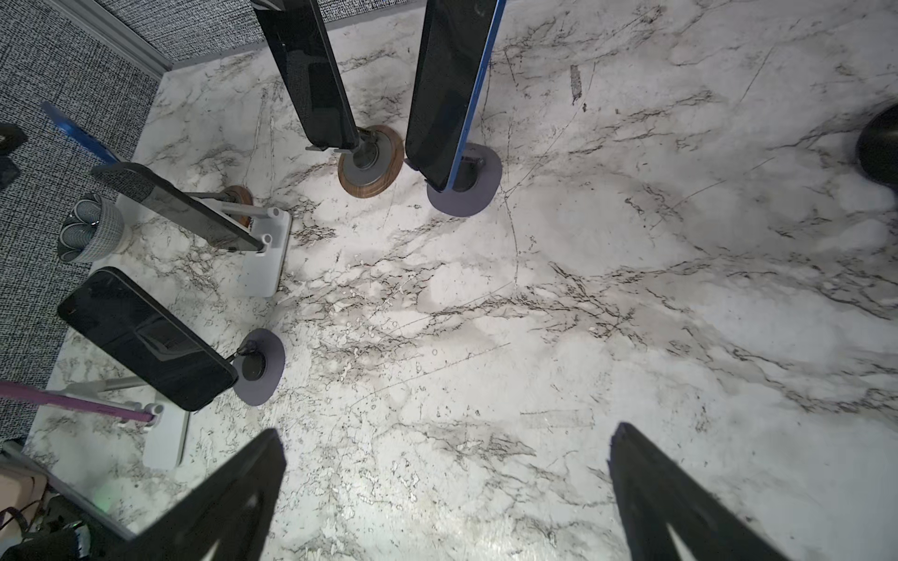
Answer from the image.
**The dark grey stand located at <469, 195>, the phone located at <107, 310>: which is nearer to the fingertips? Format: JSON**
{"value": "dark grey stand"}

